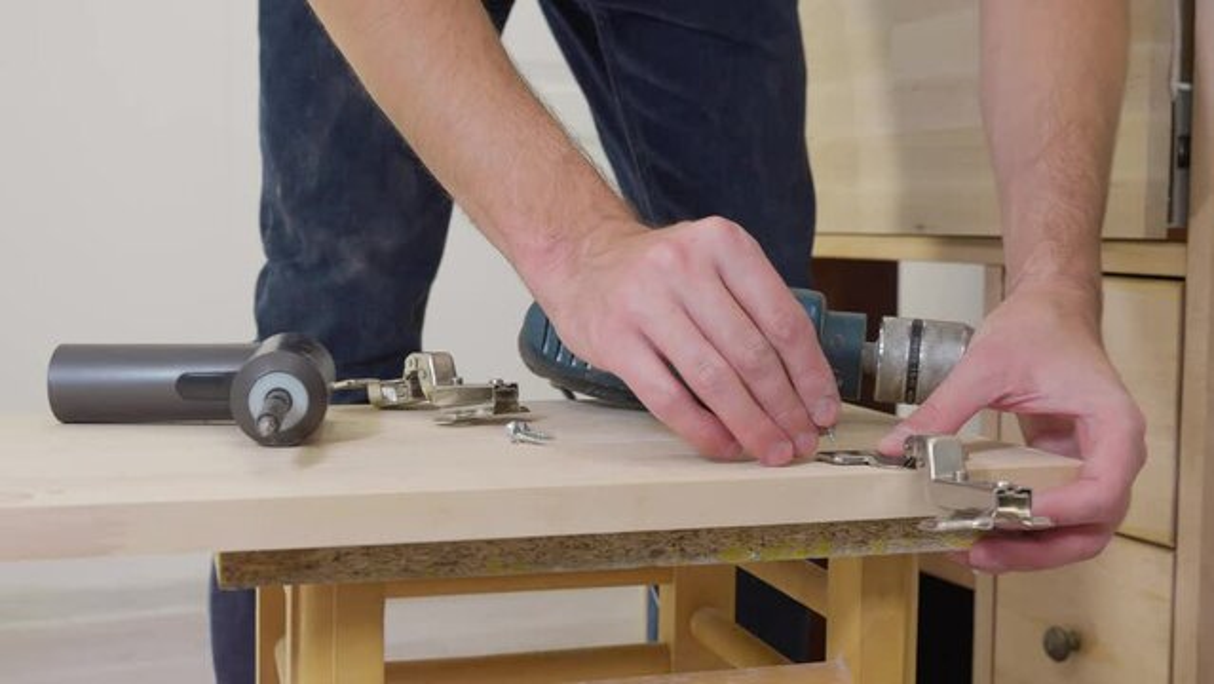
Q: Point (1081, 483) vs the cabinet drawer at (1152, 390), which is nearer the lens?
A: point (1081, 483)
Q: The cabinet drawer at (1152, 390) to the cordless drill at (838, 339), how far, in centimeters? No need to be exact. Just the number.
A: 41
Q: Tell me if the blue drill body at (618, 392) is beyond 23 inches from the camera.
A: yes
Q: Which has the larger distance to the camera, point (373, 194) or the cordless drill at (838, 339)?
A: point (373, 194)
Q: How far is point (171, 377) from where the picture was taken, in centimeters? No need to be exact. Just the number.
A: 118
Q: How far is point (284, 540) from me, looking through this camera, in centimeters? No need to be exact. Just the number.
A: 97
